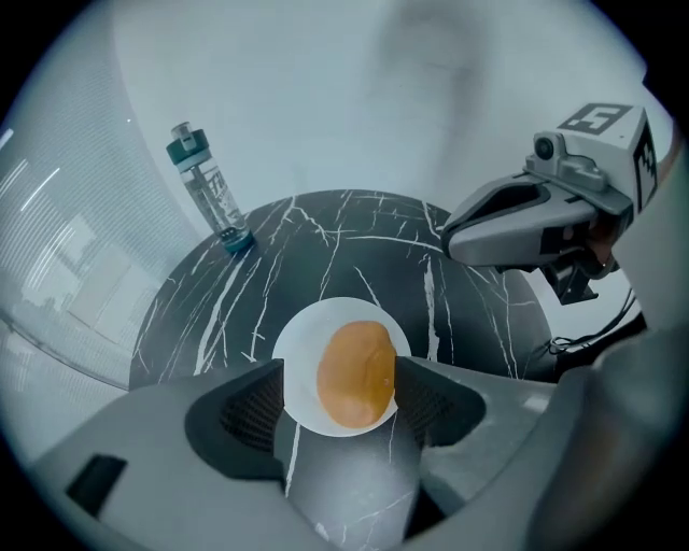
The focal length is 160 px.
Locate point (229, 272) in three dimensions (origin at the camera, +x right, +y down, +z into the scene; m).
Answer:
(-0.220, -0.006, 0.274)

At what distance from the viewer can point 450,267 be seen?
0.239 m

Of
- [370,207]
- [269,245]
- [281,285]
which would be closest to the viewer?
[281,285]

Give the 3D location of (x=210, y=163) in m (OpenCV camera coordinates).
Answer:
(-0.228, -0.192, 0.195)

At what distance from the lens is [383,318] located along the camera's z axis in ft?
0.621

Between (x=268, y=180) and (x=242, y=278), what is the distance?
0.597 m

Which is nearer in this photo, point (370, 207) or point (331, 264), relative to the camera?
point (331, 264)

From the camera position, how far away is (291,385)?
0.148 m

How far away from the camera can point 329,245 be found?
292mm

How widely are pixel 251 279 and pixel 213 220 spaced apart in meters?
0.139

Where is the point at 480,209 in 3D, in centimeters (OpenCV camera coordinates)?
(9.4, -4.6, 8.9)

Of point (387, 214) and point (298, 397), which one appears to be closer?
point (298, 397)

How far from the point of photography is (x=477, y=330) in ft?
0.564

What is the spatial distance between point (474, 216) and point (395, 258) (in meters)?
0.172

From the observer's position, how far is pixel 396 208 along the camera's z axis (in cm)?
36.1

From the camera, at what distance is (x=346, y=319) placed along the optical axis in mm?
194

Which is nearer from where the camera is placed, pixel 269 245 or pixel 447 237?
pixel 447 237

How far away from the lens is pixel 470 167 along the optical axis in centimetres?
32.0

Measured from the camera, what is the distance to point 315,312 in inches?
7.88

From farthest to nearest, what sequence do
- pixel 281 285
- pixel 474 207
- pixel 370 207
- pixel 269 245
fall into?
1. pixel 370 207
2. pixel 269 245
3. pixel 281 285
4. pixel 474 207

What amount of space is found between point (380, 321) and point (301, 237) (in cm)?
22.5

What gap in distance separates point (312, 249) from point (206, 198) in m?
0.212

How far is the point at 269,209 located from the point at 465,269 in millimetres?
491
